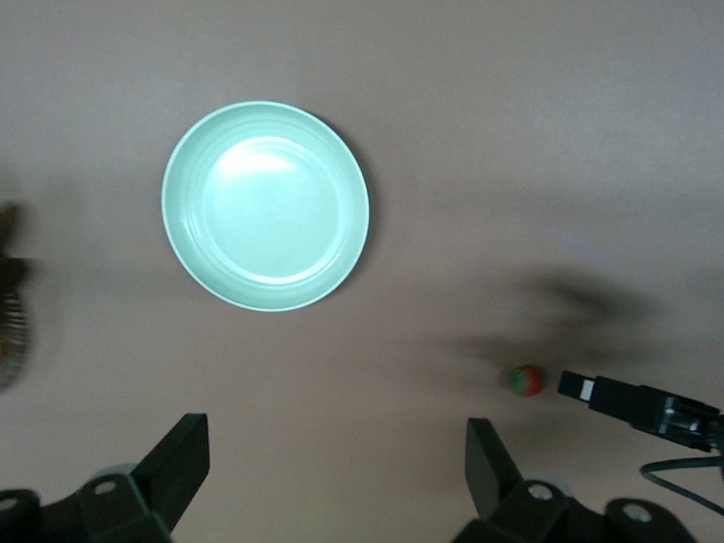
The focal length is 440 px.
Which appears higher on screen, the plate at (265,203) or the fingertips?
The plate at (265,203).

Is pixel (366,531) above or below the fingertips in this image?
Below.

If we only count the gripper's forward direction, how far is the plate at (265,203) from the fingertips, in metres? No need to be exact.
0.28 metres.

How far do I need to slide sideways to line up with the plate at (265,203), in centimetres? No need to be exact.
9 centimetres to the left.

